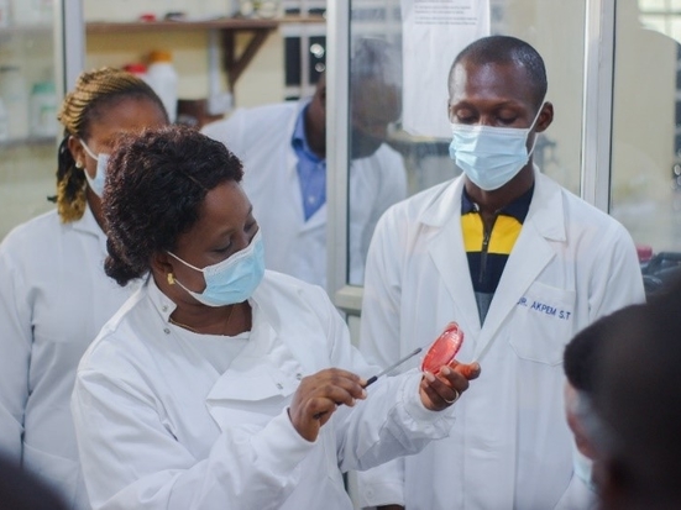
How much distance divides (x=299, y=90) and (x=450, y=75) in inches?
132

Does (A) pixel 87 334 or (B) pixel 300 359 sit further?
(A) pixel 87 334

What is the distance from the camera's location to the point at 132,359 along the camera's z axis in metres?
1.96

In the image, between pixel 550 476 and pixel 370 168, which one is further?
pixel 370 168

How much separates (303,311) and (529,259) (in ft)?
1.78

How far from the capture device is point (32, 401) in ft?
8.29

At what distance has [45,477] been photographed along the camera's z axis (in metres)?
0.93

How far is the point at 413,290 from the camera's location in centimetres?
251

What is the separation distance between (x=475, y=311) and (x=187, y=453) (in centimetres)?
77

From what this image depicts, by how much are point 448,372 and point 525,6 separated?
1437mm

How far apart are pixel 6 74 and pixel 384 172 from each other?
1.45 meters

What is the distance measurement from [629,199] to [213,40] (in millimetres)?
3236

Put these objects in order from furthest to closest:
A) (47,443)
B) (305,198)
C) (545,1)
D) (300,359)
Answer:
(305,198)
(545,1)
(47,443)
(300,359)

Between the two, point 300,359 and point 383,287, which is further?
point 383,287

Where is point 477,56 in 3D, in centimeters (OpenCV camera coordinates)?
(29, -42, 248)

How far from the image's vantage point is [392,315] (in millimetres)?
2537

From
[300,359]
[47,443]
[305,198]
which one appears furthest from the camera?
[305,198]

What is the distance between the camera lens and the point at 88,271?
2570 millimetres

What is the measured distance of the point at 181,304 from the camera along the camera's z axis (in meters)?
2.08

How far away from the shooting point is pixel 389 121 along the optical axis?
3375 mm

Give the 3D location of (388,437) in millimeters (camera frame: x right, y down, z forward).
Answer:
(84, 318, 2056)

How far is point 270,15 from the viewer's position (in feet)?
18.7

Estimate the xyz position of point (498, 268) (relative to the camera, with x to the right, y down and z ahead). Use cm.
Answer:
(33, 3, 247)
